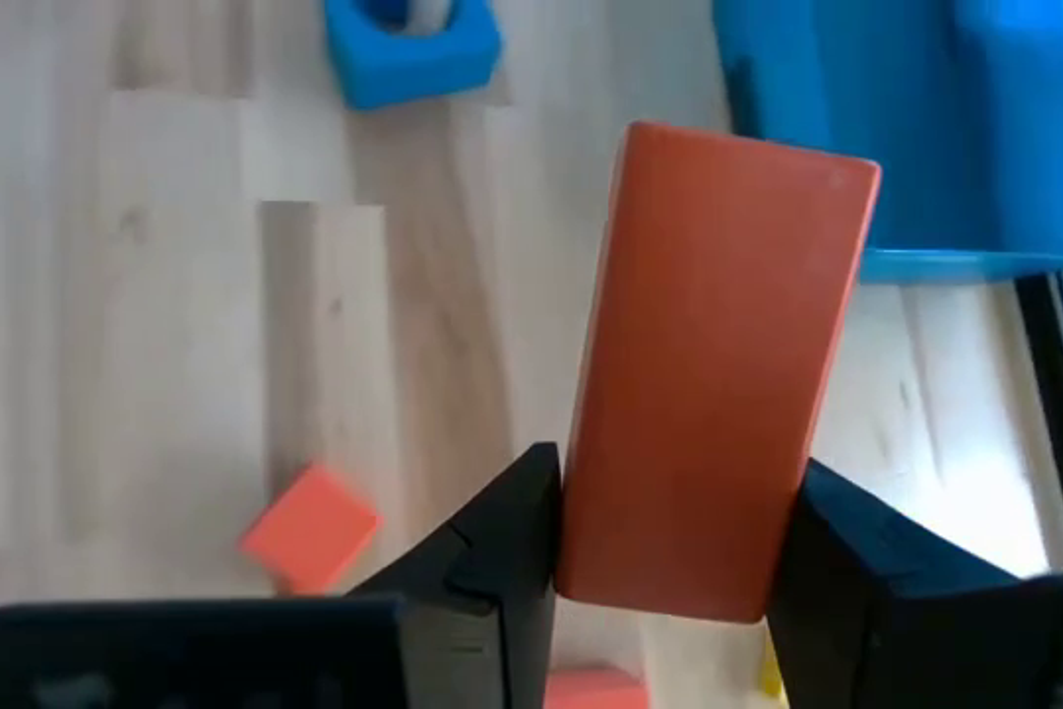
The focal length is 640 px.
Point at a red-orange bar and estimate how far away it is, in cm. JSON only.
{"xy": [741, 213], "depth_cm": 7.1}
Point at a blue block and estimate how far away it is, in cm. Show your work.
Pixel: (394, 67)
Opposite edges: (331, 55), (499, 55)
Span in the image = 499 - 331 = 168 px
True span ~ 6.3 cm
Distance = focal length * true span / span in the image = 640 * 6.3 / 168 = 24.0 cm
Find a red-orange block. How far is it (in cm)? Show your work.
Pixel: (308, 538)
Opposite edges: (277, 501), (347, 564)
Span in the image = sqrt((347 - 277)**2 + (564 - 501)**2) = 94 px
True span ~ 2.8 cm
Distance = focal length * true span / span in the image = 640 * 2.8 / 94 = 19.1 cm
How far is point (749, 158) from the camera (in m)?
0.07
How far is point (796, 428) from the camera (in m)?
0.08
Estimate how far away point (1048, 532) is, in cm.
35.6
